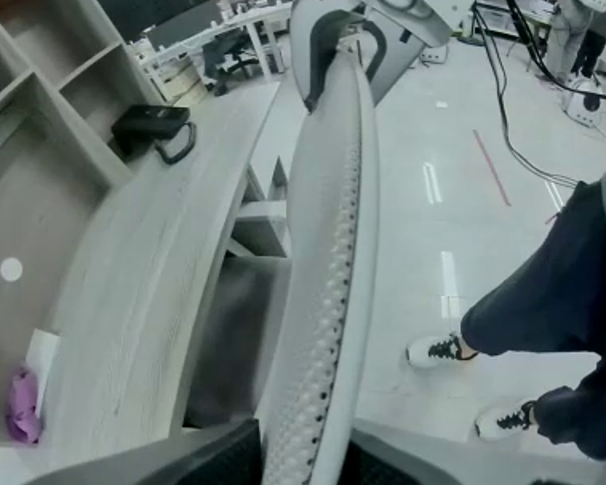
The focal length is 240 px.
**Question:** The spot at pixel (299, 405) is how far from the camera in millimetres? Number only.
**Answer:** 72

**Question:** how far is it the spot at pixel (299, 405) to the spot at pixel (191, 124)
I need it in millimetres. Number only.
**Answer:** 714

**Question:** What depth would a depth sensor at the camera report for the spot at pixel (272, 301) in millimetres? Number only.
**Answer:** 573

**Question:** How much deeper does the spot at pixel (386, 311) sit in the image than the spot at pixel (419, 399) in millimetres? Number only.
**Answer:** 233

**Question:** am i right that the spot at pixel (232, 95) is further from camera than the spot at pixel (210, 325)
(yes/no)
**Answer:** yes

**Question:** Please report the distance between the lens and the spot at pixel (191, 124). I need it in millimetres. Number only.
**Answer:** 602

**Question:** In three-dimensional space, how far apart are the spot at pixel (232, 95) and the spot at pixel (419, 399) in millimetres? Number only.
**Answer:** 1183

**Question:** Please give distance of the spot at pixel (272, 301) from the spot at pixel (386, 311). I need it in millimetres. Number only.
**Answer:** 590

